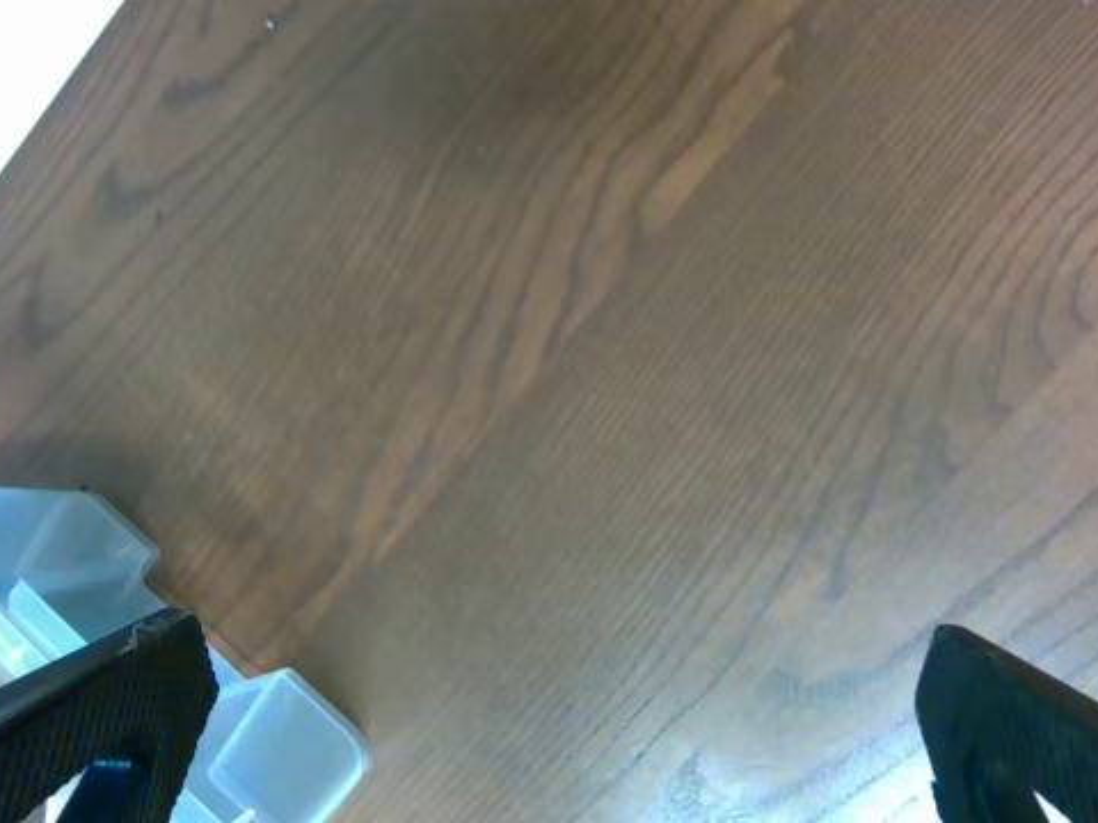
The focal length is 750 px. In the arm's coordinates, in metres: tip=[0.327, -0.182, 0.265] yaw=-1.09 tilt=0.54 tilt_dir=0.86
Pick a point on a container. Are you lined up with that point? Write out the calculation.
Container: at (28, 558)
Going straight down, the gripper lands at: (680, 520)
Gap right in the picture ≈ -0.308 m
Gap up in the picture ≈ -0.022 m
Picture right, in the arm's axes = (cos(yaw), sin(yaw)) = (cos(-1.09), sin(-1.09)) = (0.462, -0.887)
Picture up, in the arm's axes = (-sin(yaw), cos(yaw)) = (0.887, 0.462)
Move = gap right · picture right + gap up · picture up = -0.308 · (0.462, -0.887) + (-0.022) · (0.887, 0.462) = (-0.162, 0.263) m
New position = tip + move = (0.327, -0.182) + (-0.162, 0.263) = (0.165, 0.081) m
Distance to move = √((-0.162)² + 0.263²) = 0.309 m
Lined up (within 0.02 m)? 0.309 ≥ 0.02, so no
